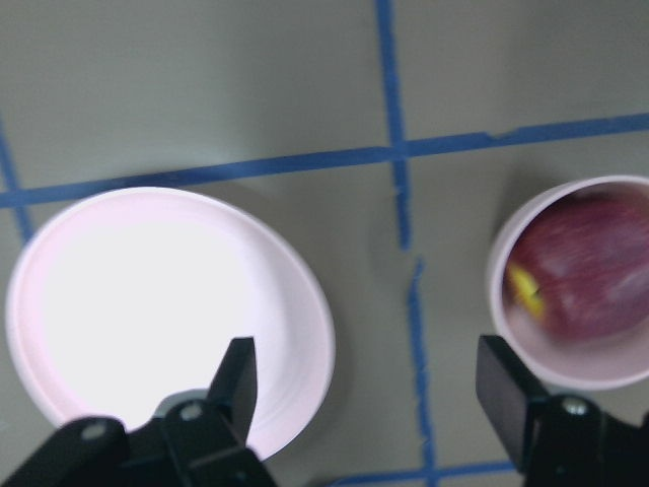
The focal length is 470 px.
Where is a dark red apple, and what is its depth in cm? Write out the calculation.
Pixel: (578, 264)
Edge pixels: (577, 197), (577, 338)
Span in the image = 338 - 197 = 141 px
Actual span: about 7.5 cm
Depth = focal length * actual span / span in the image = 470 * 7.5 / 141 = 25.0 cm
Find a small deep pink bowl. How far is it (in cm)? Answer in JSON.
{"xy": [609, 362], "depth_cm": 27.1}
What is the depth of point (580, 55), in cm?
26.9
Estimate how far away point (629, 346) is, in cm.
27.6
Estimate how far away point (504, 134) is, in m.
0.281
